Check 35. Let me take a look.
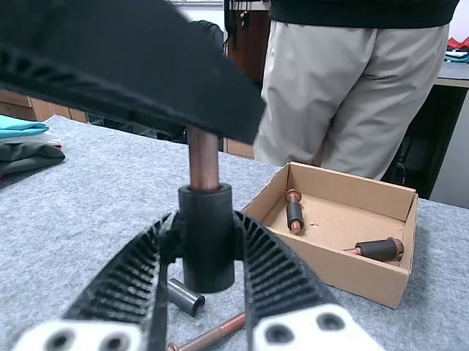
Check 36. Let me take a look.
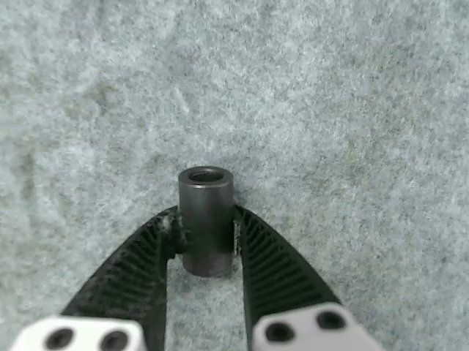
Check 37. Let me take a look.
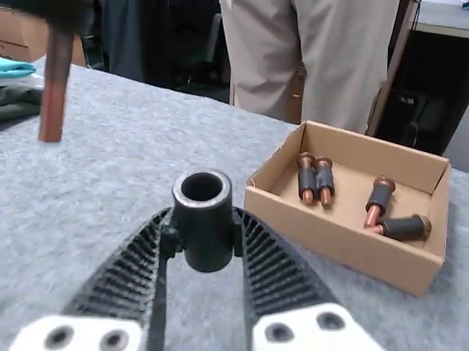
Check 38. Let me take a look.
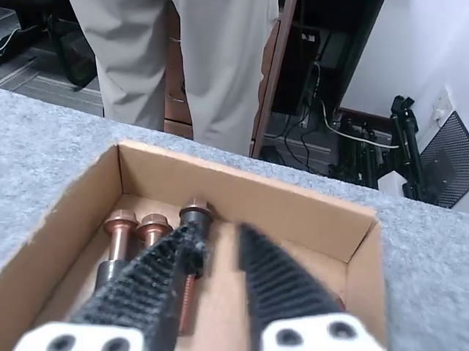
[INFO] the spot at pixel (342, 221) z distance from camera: 18.0 cm
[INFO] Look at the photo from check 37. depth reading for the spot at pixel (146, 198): 33.1 cm
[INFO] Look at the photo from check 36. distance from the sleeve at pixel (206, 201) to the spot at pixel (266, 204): 3.3 cm
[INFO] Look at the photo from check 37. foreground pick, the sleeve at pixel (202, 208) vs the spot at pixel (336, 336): The spot at pixel (336, 336)
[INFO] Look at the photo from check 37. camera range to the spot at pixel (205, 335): 21.7 cm
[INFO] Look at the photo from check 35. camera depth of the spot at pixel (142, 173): 49.7 cm
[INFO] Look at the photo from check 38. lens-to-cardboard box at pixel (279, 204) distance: 18.4 cm
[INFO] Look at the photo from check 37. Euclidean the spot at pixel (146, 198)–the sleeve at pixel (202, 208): 24.0 cm
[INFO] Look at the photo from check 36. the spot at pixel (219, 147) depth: 12.5 cm
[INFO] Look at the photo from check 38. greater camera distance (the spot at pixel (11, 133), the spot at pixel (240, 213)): The spot at pixel (11, 133)
